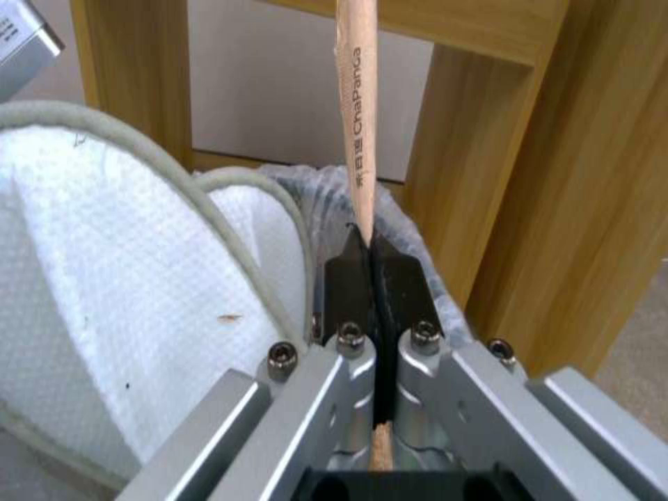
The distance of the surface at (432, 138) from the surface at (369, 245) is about 68.0 cm.
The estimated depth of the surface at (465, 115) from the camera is 62.5 cm.
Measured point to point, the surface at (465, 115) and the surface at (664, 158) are 29.6 cm apart.
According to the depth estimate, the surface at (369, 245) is 13.8 cm from the camera.
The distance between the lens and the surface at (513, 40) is 42.9 cm.
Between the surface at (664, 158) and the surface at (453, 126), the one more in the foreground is the surface at (664, 158).
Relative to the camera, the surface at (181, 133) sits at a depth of 72.2 cm.
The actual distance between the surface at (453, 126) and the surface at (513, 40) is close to 24.4 cm.
